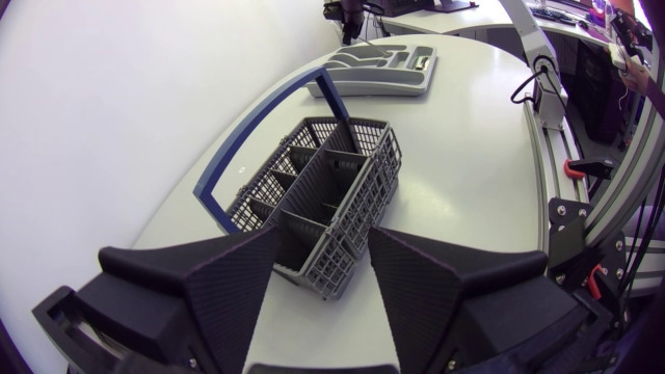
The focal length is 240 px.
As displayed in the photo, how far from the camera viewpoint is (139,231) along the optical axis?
56.0 cm

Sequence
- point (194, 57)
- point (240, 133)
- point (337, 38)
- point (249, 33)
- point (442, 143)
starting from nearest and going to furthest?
point (240, 133) < point (442, 143) < point (194, 57) < point (249, 33) < point (337, 38)

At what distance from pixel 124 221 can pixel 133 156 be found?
203 mm

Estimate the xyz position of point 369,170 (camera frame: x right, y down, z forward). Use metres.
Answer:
(0.052, 0.001, 0.260)

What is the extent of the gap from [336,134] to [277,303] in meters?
0.257

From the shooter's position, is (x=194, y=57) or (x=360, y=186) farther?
(x=194, y=57)

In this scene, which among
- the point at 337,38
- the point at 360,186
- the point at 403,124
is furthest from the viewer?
the point at 337,38

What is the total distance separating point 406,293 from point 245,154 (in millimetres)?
592

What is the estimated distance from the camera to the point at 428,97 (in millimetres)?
494

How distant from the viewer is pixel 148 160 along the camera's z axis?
576mm

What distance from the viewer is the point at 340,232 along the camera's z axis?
0.755ft

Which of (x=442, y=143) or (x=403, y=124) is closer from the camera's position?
(x=442, y=143)

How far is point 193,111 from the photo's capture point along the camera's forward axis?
2.253 ft

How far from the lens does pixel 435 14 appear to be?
100.5 cm

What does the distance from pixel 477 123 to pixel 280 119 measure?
513 mm

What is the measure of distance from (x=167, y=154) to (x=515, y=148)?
89.2cm

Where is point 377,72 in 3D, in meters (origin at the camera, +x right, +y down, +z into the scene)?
(0.146, -0.260, 0.580)

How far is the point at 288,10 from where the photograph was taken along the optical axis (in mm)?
941

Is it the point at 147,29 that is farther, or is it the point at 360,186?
the point at 147,29

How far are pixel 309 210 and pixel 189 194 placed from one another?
17.84 inches

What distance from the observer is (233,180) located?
544 mm

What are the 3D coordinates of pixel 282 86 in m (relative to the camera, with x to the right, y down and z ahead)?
(-0.043, -0.088, 0.238)

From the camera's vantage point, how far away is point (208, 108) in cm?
73.1
